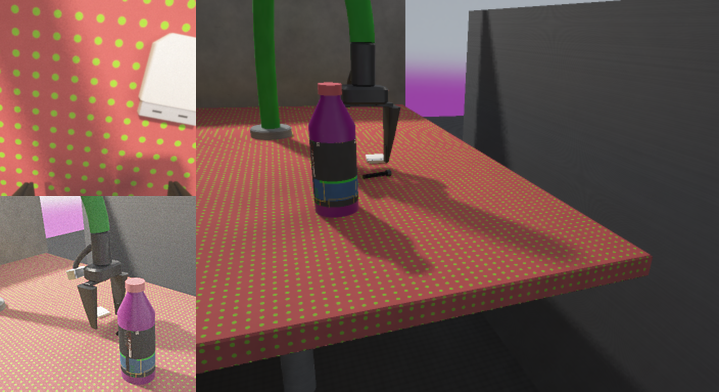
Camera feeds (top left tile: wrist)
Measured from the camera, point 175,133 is 0.114 m away.
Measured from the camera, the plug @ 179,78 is 0.096 m away.
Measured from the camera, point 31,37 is 0.100 m away.
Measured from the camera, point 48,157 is 0.122 m away.
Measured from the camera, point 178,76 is 0.095 m away.
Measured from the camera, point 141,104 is 0.102 m away.
